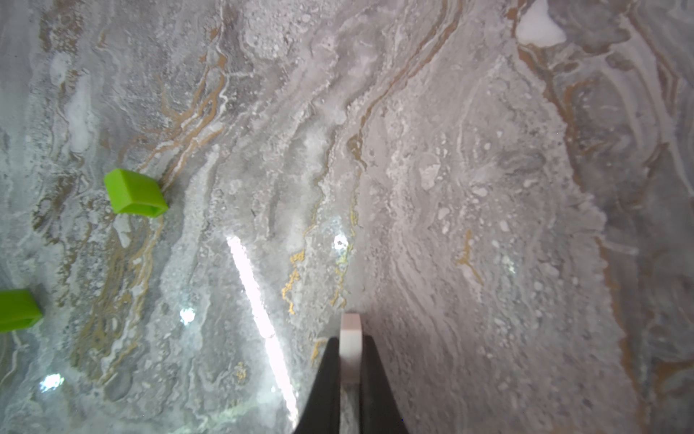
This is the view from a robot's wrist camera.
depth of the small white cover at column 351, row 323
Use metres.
0.089 metres
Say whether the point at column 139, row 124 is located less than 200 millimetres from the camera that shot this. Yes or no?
yes
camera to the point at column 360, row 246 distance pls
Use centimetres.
10.3 centimetres
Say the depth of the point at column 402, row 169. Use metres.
0.104 metres
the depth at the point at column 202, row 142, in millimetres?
115 millimetres
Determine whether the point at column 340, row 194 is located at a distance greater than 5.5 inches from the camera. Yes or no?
no
